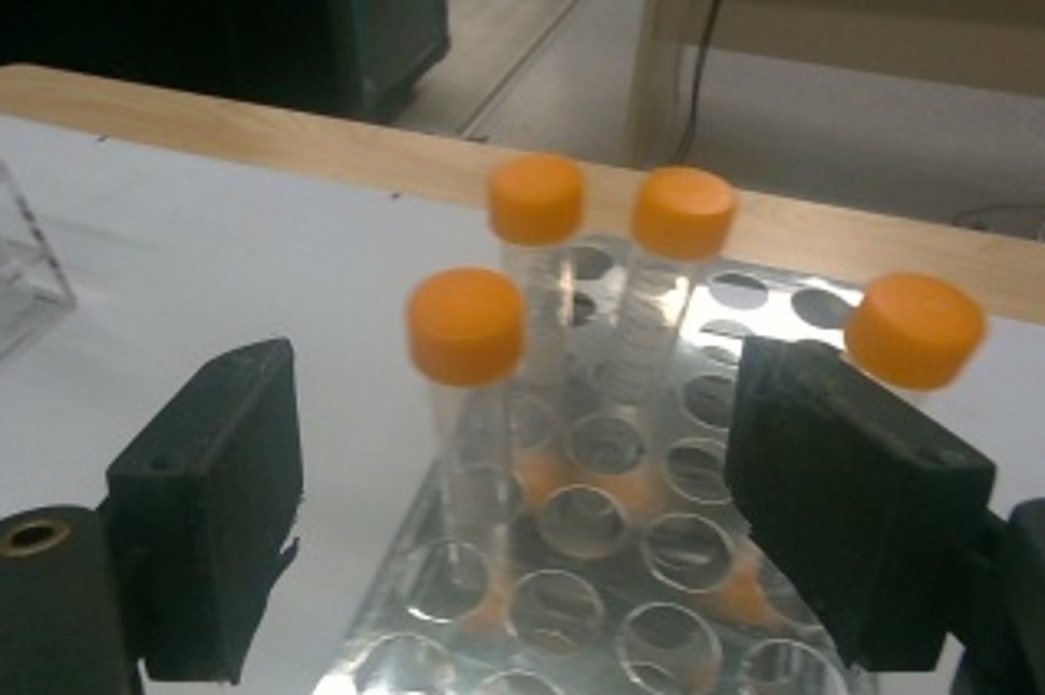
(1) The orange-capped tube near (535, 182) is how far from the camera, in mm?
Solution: 150 mm
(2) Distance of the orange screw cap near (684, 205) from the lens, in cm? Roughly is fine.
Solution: 14 cm
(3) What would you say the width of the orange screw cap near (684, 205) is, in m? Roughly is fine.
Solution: 0.02 m
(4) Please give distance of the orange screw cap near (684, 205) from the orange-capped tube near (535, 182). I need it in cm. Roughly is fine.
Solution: 3 cm
